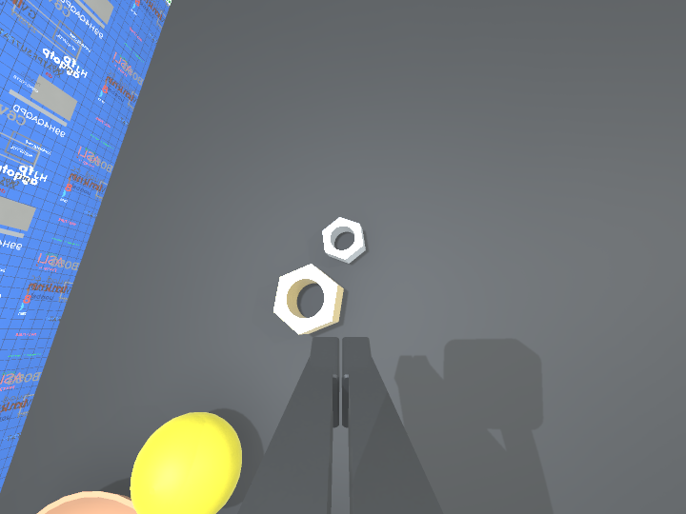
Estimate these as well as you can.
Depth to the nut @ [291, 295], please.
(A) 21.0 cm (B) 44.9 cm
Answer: (A) 21.0 cm
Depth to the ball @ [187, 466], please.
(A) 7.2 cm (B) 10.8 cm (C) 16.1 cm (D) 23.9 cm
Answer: (C) 16.1 cm
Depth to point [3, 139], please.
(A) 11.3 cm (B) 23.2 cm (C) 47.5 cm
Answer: (C) 47.5 cm
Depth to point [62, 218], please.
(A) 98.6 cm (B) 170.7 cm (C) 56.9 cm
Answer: (C) 56.9 cm
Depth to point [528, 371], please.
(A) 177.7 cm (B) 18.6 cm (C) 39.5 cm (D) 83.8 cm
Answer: (B) 18.6 cm
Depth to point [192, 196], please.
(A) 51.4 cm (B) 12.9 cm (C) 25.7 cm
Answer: (C) 25.7 cm
